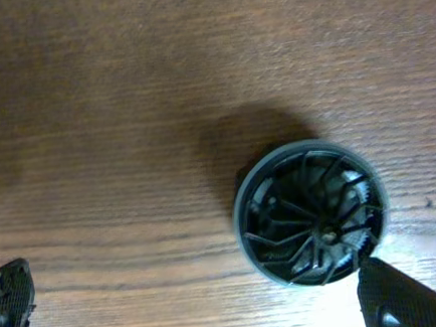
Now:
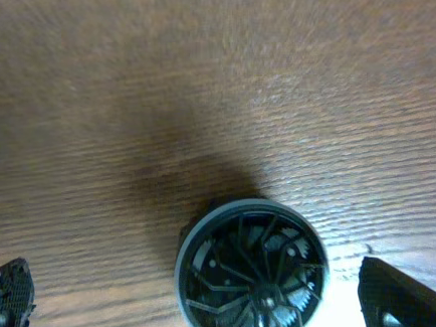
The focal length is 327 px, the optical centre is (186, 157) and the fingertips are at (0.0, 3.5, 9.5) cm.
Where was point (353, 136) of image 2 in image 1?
[424, 84]
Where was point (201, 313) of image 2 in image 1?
[259, 246]
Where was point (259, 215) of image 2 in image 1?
[324, 155]
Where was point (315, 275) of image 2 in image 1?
[376, 217]
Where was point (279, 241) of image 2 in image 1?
[341, 183]
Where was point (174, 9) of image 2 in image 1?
out of view
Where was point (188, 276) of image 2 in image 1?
[248, 210]
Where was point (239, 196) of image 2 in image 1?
[301, 139]
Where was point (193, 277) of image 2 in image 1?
[253, 211]
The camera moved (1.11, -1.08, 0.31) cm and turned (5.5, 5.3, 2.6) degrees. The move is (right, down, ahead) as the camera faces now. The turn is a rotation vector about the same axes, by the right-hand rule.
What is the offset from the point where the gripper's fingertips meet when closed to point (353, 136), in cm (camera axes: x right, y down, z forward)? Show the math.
Match in image 1: (424, 84)
Lens distortion: small
With the camera's turn undone = (424, 84) rotated by (-5.5, -5.3, -2.6) degrees = (374, 110)
Parallax in y = 110 - 136 = -26 px
Pixels from centre = 110 - 157 = -47 px
Depth = (focal length * move down - pixels from centre * move ahead) / parallax = (327 * (-1.08) - (-47) * 0.31) / (-26) = (-353.16 - (-14.57)) / (-26) = -338.59 / (-26) = 13.0 cm
Right of the camera = (x - centre x) * depth / focal length = (353 - 186) * 13.0 / 327 = 6.6 cm
Down from the camera = (y - centre y) * depth / focal length = (136 - 157) * 13.0 / 327 = -0.8 cm
From the fingertips = (right, down, depth) - fingertips = (6.6, -0.8, 13.0) - (0.0, 3.5, 9.5) = (6.6, -4.3, 3.5) cm
Between the fingers? no
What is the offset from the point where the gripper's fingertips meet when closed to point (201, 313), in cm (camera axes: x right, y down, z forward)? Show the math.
Match in image 1: (259, 246)
Lens distortion: small
With the camera's turn undone = (259, 246) rotated by (-5.5, -5.3, -2.6) degrees = (234, 276)
Parallax in y = 276 - 313 = -37 px
Pixels from centre = 276 - 157 = 119 px
Depth = (focal length * move down - pixels from centre * move ahead) / parallax = (327 * (-1.08) - 119 * 0.31) / (-37) = (-353.16 - 36.89) / (-37) = -390.05 / (-37) = 10.5 cm
Right of the camera = (x - centre x) * depth / focal length = (201 - 186) * 10.5 / 327 = 0.5 cm
Down from the camera = (y - centre y) * depth / focal length = (313 - 157) * 10.5 / 327 = 5.0 cm
From the fingertips = (right, down, depth) - fingertips = (0.5, 5.0, 10.5) - (0.0, 3.5, 9.5) = (0.5, 1.5, 1.0) cm
Between the fingers? no
